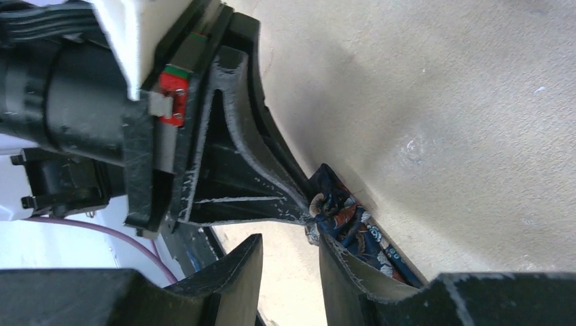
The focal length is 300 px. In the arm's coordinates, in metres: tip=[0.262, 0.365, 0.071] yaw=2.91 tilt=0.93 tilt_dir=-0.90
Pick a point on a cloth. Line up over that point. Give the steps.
Cloth: at (342, 219)
Spot straight below the gripper: (343, 215)
Error right in the image ≈ 0.002 m
Error up in the image ≈ -0.001 m
Image right, in the arm's axes = (cos(yaw), sin(yaw)) = (cos(2.91), sin(2.91)) = (-0.973, 0.230)
Image up, in the arm's axes = (-sin(yaw), cos(yaw)) = (-0.230, -0.973)
Move = error right × image right + error up × image up = 0.002 × (-0.973, 0.230) + (-0.001) × (-0.230, -0.973) = (-0.002, 0.001) m
Goal = tip + move = (0.262, 0.365) + (-0.002, 0.001) = (0.260, 0.366) m
Length of the move = √((-0.002)² + 0.001²) = 0.002 m
Already lined up (within 0.02 m)? 0.002 < 0.02, so yes
